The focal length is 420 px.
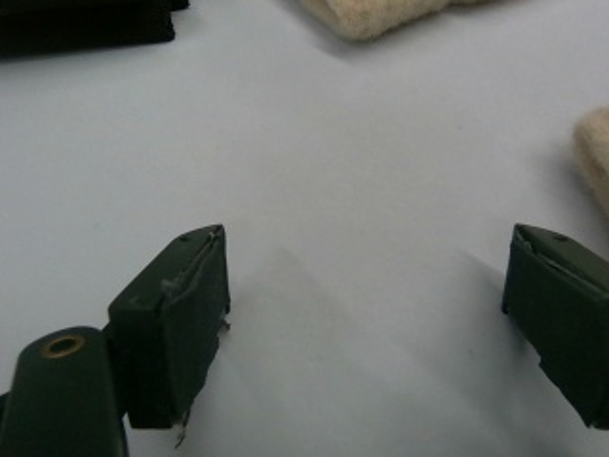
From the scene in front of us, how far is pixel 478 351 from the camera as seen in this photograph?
0.10 metres

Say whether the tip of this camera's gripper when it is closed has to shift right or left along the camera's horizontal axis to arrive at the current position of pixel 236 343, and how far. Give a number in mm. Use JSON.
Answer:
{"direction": "left", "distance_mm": 33}

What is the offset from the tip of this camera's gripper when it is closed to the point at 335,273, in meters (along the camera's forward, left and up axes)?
(0.002, 0.008, -0.006)

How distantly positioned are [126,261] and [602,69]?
0.17 metres

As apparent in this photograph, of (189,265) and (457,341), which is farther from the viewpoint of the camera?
(457,341)

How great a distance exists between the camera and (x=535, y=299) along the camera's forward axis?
0.08 m

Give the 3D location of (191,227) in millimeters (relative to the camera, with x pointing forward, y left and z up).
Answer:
(124, 33, 0)

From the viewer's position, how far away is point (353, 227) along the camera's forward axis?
0.393 feet

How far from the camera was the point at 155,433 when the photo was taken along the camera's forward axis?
3.65 inches

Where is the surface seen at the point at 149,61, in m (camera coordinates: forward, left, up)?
(0.160, 0.058, 0.063)

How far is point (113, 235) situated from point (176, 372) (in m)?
0.07

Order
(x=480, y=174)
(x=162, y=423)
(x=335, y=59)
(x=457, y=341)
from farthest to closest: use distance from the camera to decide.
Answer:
(x=335, y=59), (x=480, y=174), (x=457, y=341), (x=162, y=423)

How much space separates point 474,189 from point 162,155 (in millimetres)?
99

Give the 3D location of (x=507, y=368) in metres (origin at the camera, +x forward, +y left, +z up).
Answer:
(0.098, -0.050, -0.034)

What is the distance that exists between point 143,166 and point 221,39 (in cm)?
6.4

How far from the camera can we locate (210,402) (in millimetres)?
100

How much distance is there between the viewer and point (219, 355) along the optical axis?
0.346ft

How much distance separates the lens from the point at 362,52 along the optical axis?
0.15 metres

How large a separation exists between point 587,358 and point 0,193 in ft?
0.52

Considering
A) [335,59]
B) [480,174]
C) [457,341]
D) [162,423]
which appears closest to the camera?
[162,423]

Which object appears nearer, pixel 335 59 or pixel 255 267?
pixel 255 267

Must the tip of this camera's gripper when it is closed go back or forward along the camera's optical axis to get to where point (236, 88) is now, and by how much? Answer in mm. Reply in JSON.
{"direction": "forward", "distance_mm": 38}

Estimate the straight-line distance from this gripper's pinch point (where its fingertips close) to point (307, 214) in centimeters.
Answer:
2.2

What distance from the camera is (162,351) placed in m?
0.06

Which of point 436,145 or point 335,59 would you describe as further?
point 335,59

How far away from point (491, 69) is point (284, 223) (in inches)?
3.80

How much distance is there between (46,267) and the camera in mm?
120
